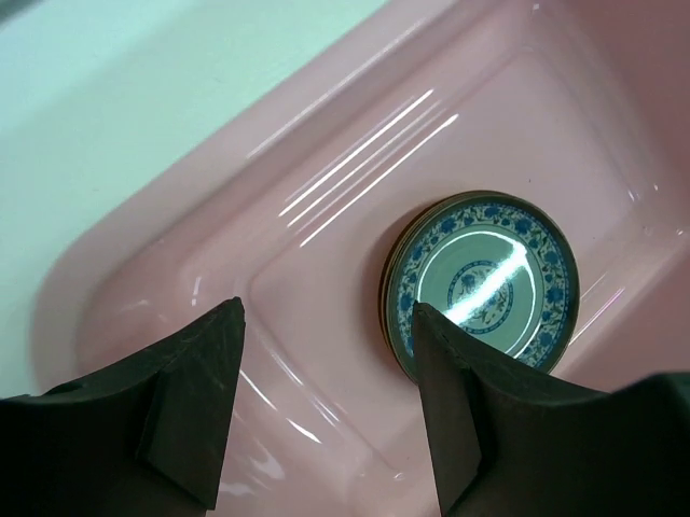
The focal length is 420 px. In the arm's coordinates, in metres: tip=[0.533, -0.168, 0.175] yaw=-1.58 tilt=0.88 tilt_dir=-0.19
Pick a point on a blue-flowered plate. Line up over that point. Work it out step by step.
Blue-flowered plate: at (485, 257)
Where the gripper would land: (293, 284)
Gap right in the image ≈ 0.134 m
Gap up in the image ≈ 0.016 m
Image right, in the arm's axes = (cos(yaw), sin(yaw)) = (cos(-1.58), sin(-1.58)) = (-0.009, -1.000)
Image up, in the arm's axes = (-sin(yaw), cos(yaw)) = (1.000, -0.009)
Move = gap right · image right + gap up · image up = 0.134 · (-0.009, -1.000) + 0.016 · (1.000, -0.009) = (0.015, -0.134) m
New position = tip + move = (0.533, -0.168) + (0.015, -0.134) = (0.548, -0.302) m
Distance to move = √(0.015² + (-0.134)²) = 0.135 m
Lined up before moving (within 0.02 m)? 0.135 ≥ 0.02, so no
